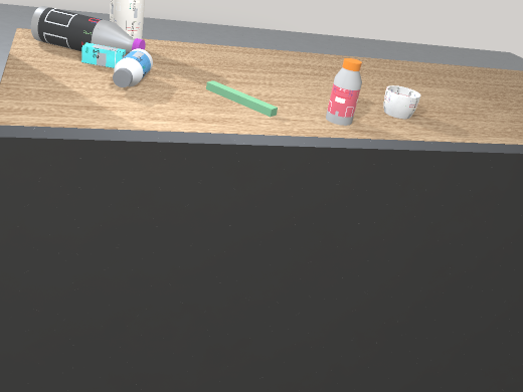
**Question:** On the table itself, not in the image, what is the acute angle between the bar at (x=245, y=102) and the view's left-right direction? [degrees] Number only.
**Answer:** 38

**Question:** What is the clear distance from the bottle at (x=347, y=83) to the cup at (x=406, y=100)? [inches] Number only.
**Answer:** 3.7

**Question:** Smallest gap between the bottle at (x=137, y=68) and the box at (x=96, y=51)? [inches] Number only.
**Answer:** 0.5

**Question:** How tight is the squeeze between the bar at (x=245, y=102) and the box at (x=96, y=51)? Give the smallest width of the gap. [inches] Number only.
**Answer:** 6.4

